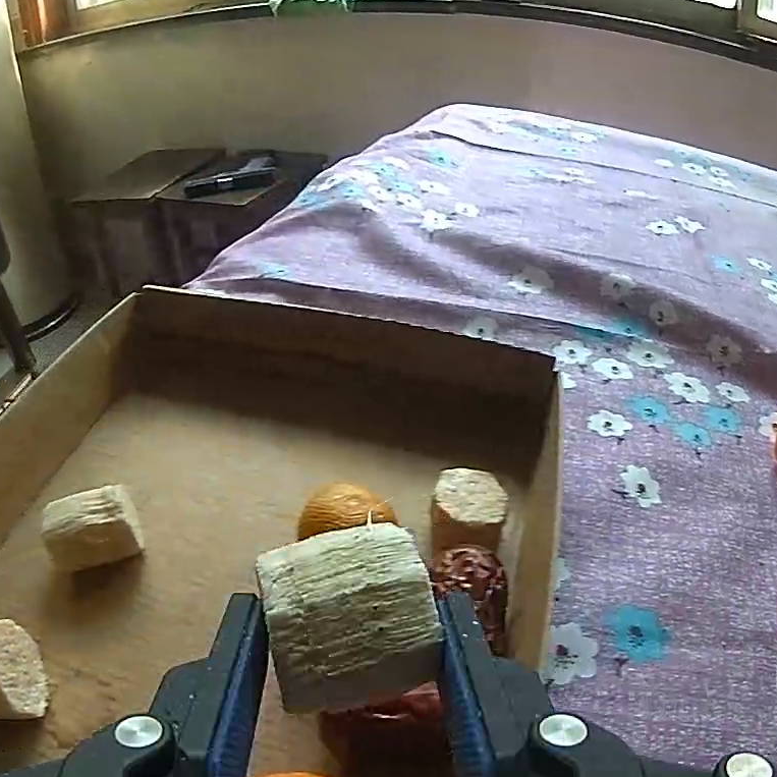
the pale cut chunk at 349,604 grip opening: 1.2 inches
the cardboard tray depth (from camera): 11.2 inches
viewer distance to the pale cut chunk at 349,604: 4.2 inches
